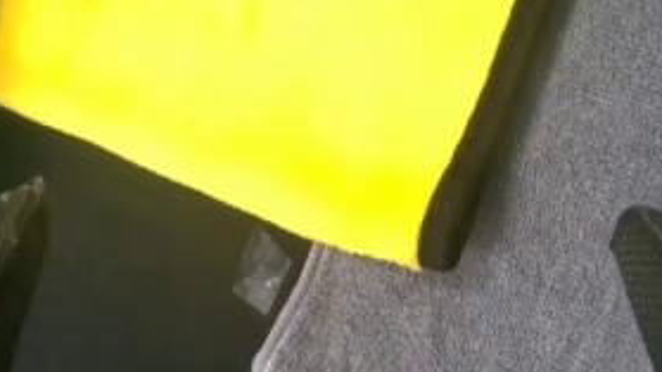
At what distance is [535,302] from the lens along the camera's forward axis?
225 millimetres

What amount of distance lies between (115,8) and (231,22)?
0.183 feet

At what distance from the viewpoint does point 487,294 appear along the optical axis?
0.762 feet

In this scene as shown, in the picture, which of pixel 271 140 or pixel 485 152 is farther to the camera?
pixel 271 140

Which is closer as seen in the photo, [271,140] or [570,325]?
[570,325]

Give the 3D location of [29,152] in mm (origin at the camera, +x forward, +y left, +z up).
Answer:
(335, 134, 15)

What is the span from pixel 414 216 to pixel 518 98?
0.150 feet

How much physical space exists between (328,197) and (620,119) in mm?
85

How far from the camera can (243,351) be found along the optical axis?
0.28m

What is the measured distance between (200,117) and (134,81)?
0.117 ft

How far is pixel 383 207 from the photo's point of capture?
0.23 metres

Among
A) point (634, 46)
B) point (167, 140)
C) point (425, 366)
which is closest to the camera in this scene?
point (634, 46)

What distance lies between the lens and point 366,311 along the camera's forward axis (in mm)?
250

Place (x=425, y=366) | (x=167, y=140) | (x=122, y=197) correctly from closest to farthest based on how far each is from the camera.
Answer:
(x=425, y=366) → (x=167, y=140) → (x=122, y=197)

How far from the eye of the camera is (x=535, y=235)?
0.23 metres

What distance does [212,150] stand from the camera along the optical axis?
0.880ft

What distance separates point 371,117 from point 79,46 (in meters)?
0.13

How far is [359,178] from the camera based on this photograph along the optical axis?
0.24m

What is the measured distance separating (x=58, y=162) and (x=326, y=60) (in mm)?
142

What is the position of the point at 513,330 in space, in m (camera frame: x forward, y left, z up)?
(0.227, -0.053, -0.043)

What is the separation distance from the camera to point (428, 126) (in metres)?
0.23

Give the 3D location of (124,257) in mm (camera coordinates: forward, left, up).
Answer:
(306, 84, -29)

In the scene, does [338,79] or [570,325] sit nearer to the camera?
[570,325]
